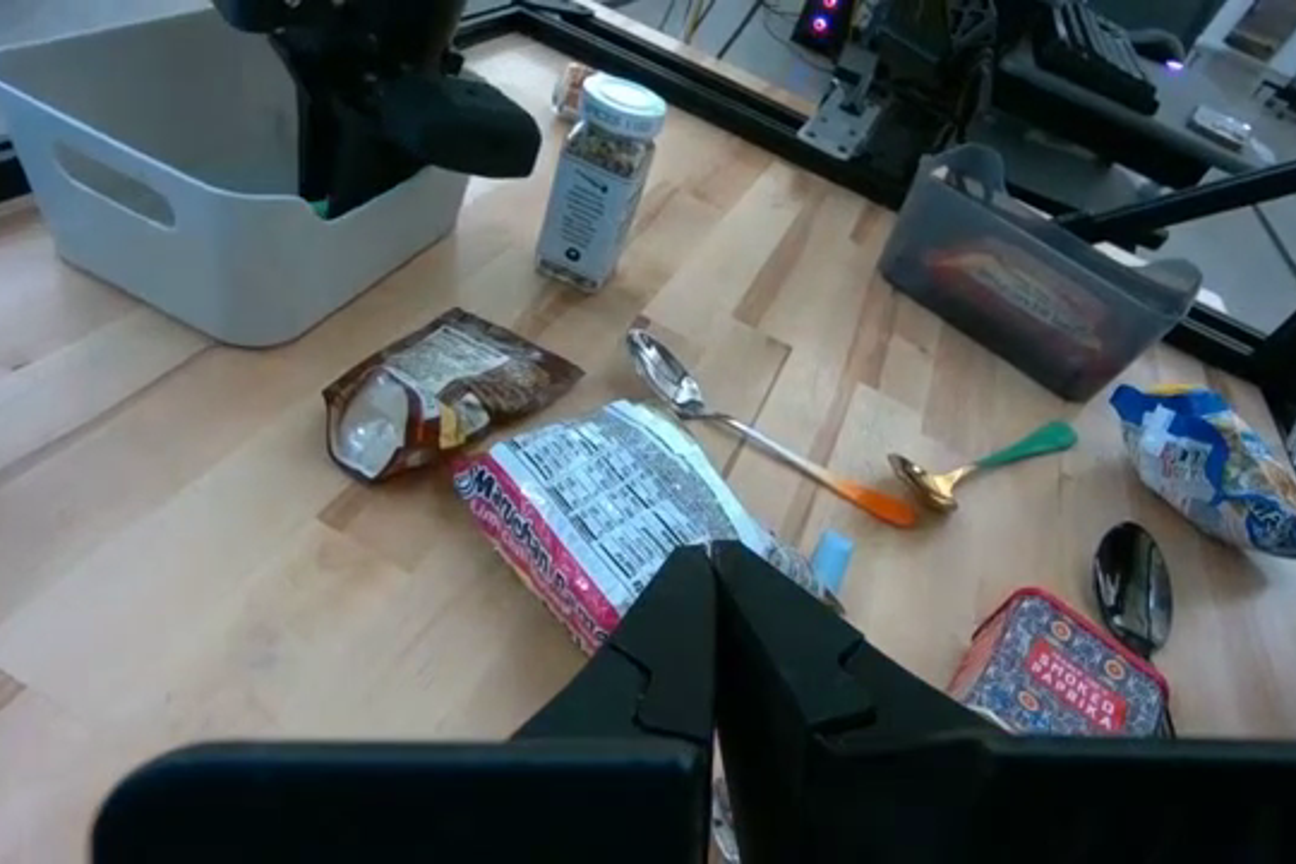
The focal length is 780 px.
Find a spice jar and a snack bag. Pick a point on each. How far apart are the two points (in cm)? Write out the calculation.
Spice jar: pixel (608, 152), depth ≈ 39.5 cm
Snack bag: pixel (1210, 469), depth ≈ 41.0 cm
Gap in the image plane ≈ 35.9 cm
Depth gap = 41.0 − 39.5 = 1.5 cm
Distance = √(gap in the image plane² + depth gap²) = √(35.9² + 1.5²) = 35.9 cm
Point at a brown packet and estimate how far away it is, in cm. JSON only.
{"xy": [464, 375], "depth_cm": 35.2}
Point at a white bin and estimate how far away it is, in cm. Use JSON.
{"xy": [150, 106], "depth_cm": 38.3}
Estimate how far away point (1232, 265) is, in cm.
308.1
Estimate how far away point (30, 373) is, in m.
0.301
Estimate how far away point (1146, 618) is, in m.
0.371
